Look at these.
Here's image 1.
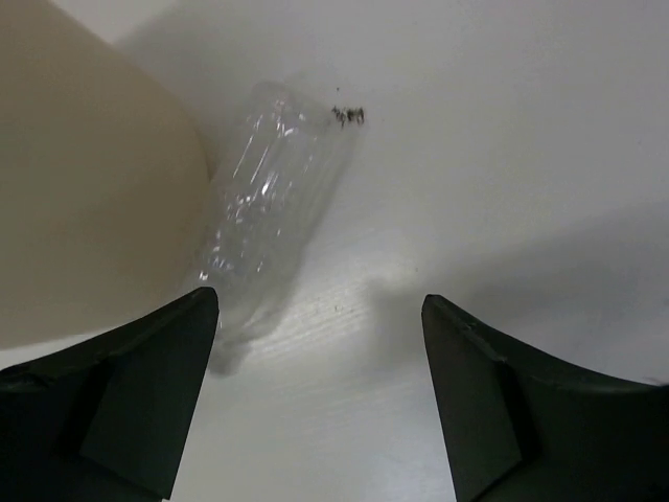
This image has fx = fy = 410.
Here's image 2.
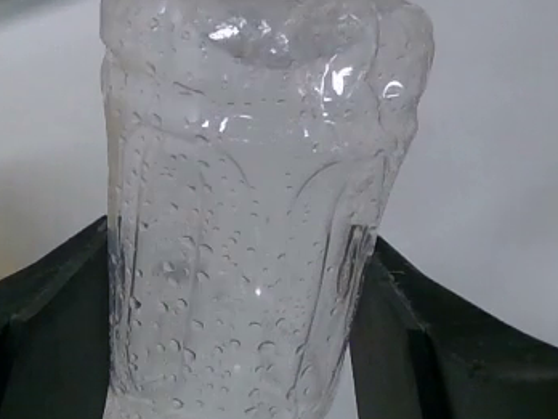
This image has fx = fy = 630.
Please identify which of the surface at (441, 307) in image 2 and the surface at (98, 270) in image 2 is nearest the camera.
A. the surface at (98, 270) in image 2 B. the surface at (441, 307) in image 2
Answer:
B
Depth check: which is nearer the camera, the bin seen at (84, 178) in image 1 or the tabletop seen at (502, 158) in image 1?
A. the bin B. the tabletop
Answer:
A
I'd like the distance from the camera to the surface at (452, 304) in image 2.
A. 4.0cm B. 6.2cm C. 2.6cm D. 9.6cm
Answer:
D
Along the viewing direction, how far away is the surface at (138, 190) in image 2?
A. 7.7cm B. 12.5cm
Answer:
B
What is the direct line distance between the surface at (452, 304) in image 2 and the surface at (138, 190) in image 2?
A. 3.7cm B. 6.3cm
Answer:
B
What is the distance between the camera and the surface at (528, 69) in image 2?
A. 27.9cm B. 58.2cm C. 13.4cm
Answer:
B
